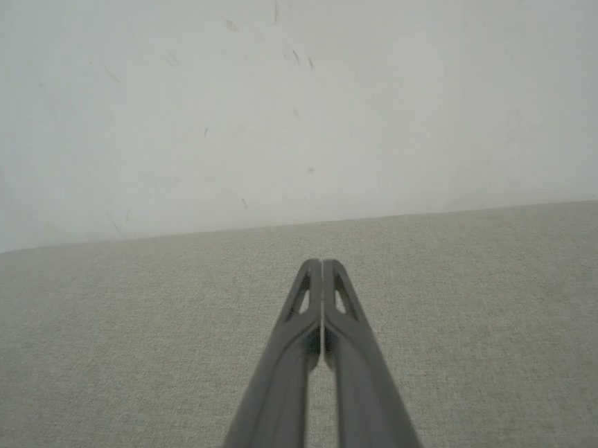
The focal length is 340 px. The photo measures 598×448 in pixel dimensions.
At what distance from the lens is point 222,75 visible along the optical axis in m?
0.508

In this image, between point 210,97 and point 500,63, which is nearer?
point 500,63

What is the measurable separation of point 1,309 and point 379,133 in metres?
0.520

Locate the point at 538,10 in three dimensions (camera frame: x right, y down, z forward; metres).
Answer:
(0.290, -0.261, 0.400)

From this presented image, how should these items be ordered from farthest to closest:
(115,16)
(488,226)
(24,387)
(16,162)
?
(16,162) > (115,16) > (488,226) > (24,387)

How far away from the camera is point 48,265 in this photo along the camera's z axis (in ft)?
1.594

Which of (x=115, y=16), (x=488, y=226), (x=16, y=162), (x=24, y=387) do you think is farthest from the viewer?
(x=16, y=162)

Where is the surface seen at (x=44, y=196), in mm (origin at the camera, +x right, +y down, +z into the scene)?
(-478, -50, 671)

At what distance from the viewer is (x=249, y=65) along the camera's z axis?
1.625 ft

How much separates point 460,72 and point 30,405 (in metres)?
0.570

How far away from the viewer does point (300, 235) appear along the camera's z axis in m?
0.435

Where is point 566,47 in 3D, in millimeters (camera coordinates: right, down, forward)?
(337, -225, 410)

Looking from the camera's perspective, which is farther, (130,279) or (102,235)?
(102,235)

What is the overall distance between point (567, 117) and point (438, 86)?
7.32 inches

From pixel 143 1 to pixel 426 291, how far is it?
1.693 feet

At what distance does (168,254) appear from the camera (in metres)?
0.443

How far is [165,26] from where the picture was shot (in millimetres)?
492

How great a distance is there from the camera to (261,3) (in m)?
0.458

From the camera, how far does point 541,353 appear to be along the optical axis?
0.206m

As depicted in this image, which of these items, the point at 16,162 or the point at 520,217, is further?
the point at 16,162

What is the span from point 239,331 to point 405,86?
15.33 inches

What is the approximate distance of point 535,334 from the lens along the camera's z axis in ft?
0.723

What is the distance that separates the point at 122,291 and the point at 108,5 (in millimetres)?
395
